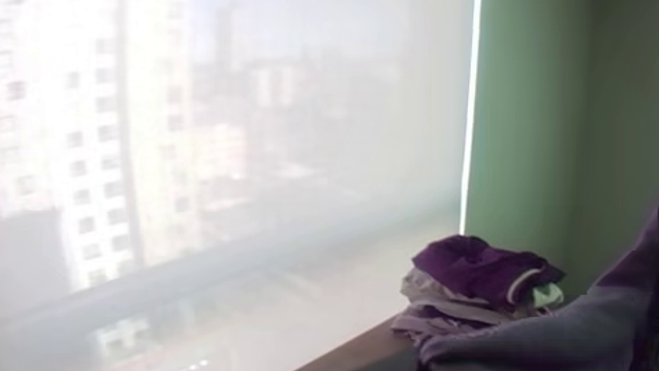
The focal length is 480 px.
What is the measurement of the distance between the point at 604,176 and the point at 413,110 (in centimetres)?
116.4

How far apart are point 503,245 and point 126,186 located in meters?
1.266

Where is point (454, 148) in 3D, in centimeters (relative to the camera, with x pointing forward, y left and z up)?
(131.9, -35.1, 10.7)

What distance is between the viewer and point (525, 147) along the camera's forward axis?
5.069 ft

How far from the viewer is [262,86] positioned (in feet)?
3.026

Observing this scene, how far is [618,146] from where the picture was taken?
1.757 m

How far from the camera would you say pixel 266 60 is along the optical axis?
91.5 centimetres

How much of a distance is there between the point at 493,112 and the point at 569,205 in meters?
0.776

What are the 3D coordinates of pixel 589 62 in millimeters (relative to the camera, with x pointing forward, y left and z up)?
(1774, -1073, 552)

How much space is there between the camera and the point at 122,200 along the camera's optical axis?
78.9 cm

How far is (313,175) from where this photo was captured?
1.039 meters

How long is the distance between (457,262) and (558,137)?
3.284 feet

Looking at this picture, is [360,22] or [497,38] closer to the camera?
[360,22]

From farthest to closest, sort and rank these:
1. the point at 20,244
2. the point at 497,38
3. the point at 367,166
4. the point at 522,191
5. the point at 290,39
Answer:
1. the point at 522,191
2. the point at 497,38
3. the point at 367,166
4. the point at 290,39
5. the point at 20,244

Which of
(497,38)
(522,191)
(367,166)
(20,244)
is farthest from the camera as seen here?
(522,191)

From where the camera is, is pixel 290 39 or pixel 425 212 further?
pixel 425 212

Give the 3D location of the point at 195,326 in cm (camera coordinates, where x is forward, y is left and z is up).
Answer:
(91.6, 27.8, -27.4)

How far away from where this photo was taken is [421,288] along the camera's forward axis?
3.333 feet

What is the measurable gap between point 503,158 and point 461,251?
1.905ft

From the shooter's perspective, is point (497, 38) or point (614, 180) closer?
point (497, 38)

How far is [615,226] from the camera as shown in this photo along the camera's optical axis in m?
1.803

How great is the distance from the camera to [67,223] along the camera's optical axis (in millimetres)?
729

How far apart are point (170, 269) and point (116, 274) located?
11.0 centimetres
